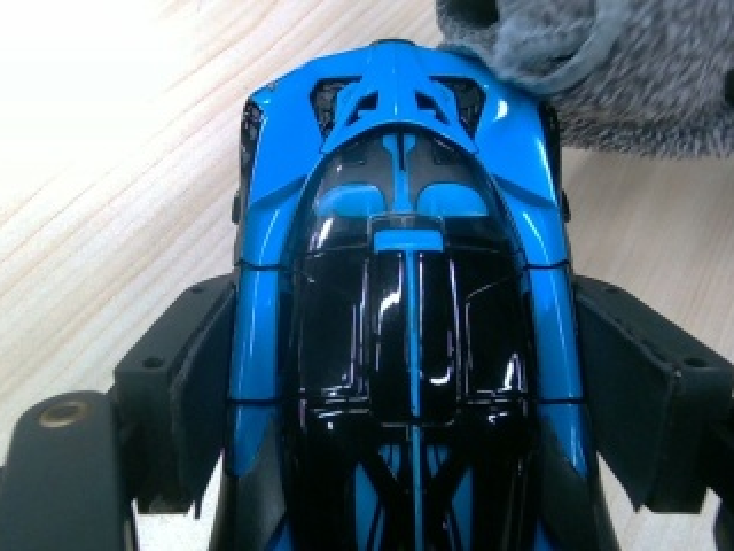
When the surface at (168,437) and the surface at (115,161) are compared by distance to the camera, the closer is the surface at (168,437).
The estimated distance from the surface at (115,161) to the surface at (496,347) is 6.6 in.
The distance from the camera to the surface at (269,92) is 3.8 in.
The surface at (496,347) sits 2.9 in from the camera.
